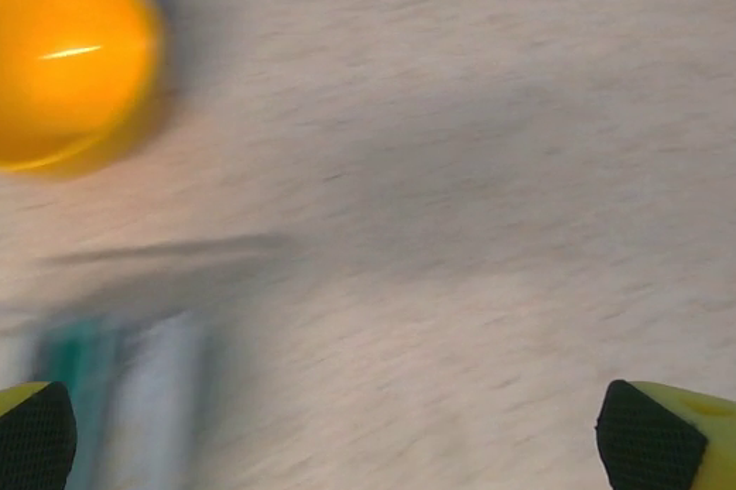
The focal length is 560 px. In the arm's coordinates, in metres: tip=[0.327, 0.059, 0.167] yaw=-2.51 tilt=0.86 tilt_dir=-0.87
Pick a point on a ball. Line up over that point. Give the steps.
Ball: at (41, 67)
Spot straight below the gripper: (362, 426)
Error right in the picture ≈ -0.163 m
Error up in the picture ≈ 0.175 m
Picture right, in the arm's axes = (cos(yaw), sin(yaw)) = (cos(-2.51), sin(-2.51)) = (-0.807, -0.590)
Picture up, in the arm's axes = (-sin(yaw), cos(yaw)) = (0.590, -0.807)
Move = error right * picture right + error up * picture up = -0.163 * (-0.807, -0.590) + 0.175 * (0.590, -0.807) = (0.235, -0.045) m
Goal = tip + move = (0.327, 0.059) + (0.235, -0.045) = (0.562, 0.014) m
Distance to move = sqrt(0.235^2 + (-0.045)^2) = 0.239 m
Lined up before the move (within 0.02 m)? 0.239 >= 0.02, so no
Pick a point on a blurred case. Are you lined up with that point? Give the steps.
Blurred case: at (115, 413)
Spot straight below the gripper: (362, 426)
Error right in the picture ≈ -0.110 m
Error up in the picture ≈ 0.005 m
Picture right, in the arm's axes = (cos(yaw), sin(yaw)) = (cos(-2.51), sin(-2.51)) = (-0.807, -0.590)
Picture up, in the arm's axes = (-sin(yaw), cos(yaw)) = (0.590, -0.807)
Move = error right * picture right + error up * picture up = -0.110 * (-0.807, -0.590) + 0.005 * (0.590, -0.807) = (0.092, 0.061) m
Goal = tip + move = (0.327, 0.059) + (0.092, 0.061) = (0.419, 0.120) m
Distance to move = sqrt(0.092^2 + 0.061^2) = 0.110 m
Lined up (within 0.02 m)? 0.110 >= 0.02, so no
